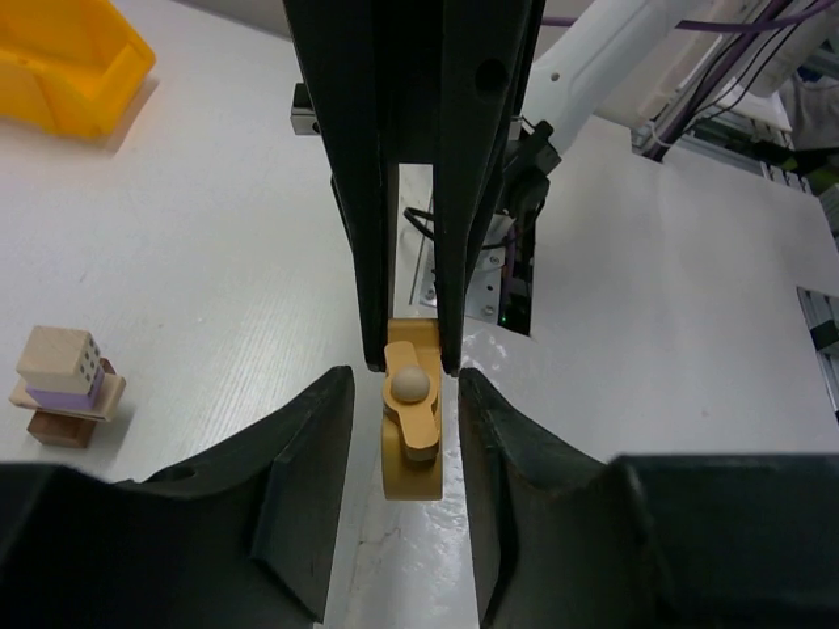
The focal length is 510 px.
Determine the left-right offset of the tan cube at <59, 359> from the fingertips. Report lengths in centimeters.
Around 19.6 centimeters to the left.
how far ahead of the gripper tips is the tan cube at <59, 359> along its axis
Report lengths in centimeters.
Roughly 8.0 centimeters ahead of the tips.
